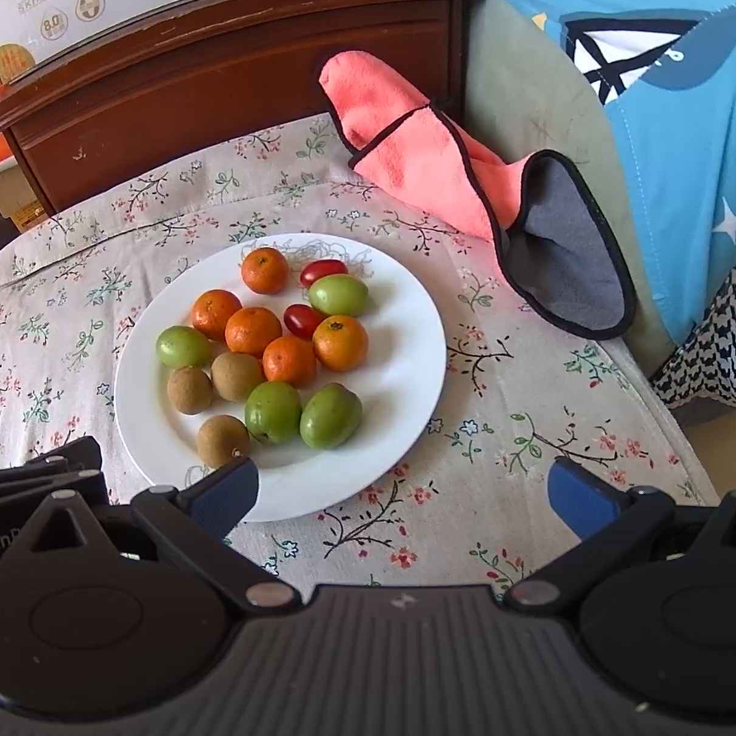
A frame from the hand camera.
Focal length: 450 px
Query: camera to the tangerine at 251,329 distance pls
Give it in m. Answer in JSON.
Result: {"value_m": 0.25}
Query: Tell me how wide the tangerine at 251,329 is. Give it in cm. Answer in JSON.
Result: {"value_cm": 3}
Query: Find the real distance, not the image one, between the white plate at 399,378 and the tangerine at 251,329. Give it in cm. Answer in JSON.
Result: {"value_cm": 9}
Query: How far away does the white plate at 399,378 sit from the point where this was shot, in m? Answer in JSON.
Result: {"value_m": 0.26}
